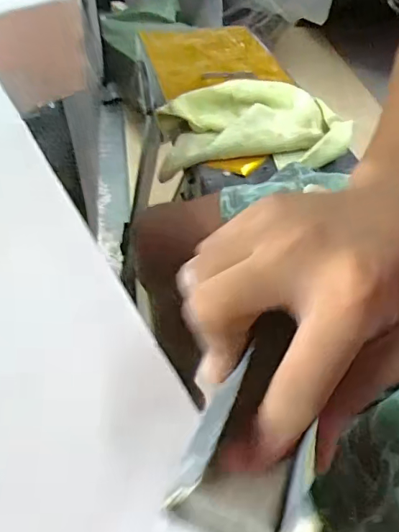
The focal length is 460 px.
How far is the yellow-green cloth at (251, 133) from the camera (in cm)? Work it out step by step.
Edge pixels: (167, 137), (351, 121)
Physical span: about 27.8 cm
Span in pixels = sqrt((351 - 167)^2 + (137 - 121)^2) = 185 px
Depth = focal length * physical span / span in pixels = 460 * 27.8 / 185 = 69.1 cm
